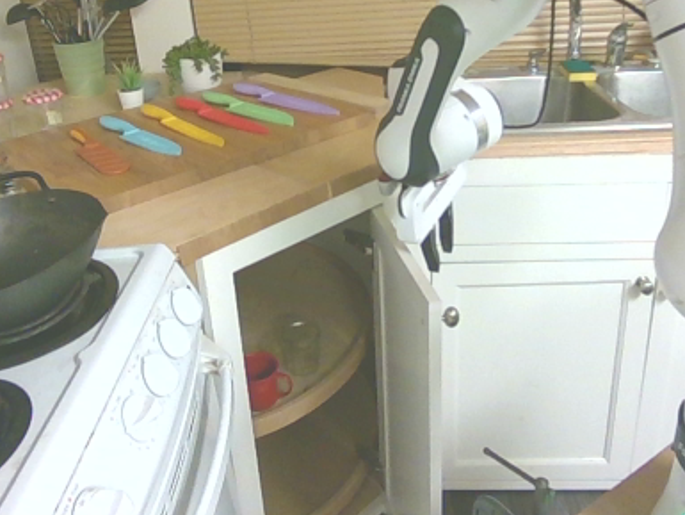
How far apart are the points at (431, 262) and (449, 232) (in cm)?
6.7
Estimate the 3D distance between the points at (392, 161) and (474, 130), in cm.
11.4
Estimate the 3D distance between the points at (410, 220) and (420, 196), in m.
0.04
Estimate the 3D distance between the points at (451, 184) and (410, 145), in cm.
26.2
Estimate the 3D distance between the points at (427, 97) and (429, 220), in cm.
28.8
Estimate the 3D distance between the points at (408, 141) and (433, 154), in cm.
3.6
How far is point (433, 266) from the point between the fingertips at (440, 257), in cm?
3.8
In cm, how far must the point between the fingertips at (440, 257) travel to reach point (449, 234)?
4.0
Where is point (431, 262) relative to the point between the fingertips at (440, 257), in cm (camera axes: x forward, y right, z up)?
-3.6, -2.1, -0.4
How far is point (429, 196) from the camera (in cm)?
105.0
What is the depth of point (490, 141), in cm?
93.1
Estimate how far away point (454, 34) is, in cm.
76.1
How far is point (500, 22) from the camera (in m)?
0.75
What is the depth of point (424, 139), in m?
0.85
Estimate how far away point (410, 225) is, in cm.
101.2
